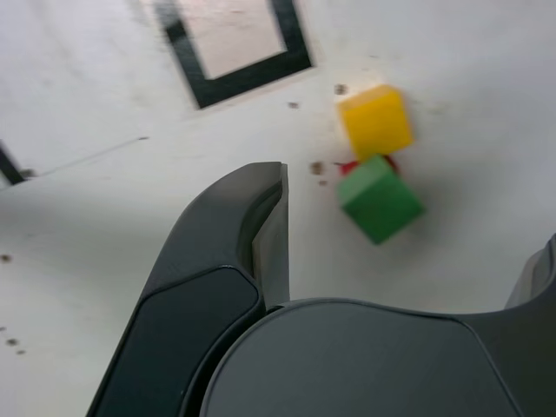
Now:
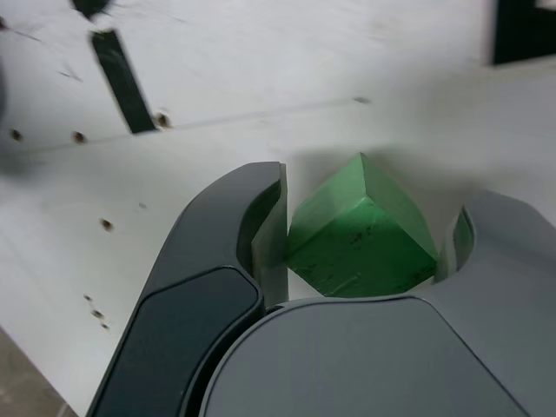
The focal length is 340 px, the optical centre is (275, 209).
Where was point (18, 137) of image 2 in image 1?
out of view
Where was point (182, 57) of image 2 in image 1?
[32, 131]
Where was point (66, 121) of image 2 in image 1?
out of view
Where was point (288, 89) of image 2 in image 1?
[101, 139]
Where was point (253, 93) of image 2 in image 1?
[81, 145]
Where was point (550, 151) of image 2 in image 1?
[250, 147]
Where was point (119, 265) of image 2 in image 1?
[23, 290]
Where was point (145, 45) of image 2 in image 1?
[6, 128]
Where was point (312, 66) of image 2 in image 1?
[109, 124]
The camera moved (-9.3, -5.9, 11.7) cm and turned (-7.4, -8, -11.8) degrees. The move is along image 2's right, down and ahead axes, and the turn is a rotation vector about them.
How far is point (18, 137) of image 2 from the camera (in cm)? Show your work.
Same point in image 1: out of view, so can't triangulate
Depth by eye ≈ 22.9 cm
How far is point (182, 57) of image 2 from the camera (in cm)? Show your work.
Same point in image 1: (32, 131)
Lens distortion: small
Without the rotation = (32, 131) rotated by (7.4, 8, 11.8) degrees = (112, 49)
Shift in x = 112 - 182 = -70 px
Pixels from centre = 112 - 275 = -163 px
Depth = (focal length · move right - pixels from centre · move ahead) / shift = (340 · (-9.3) - (-163) · 11.7) / (-70) = (-3162 - (-1907.1)) / (-70) = -1254.9 / (-70) = 17.9 cm
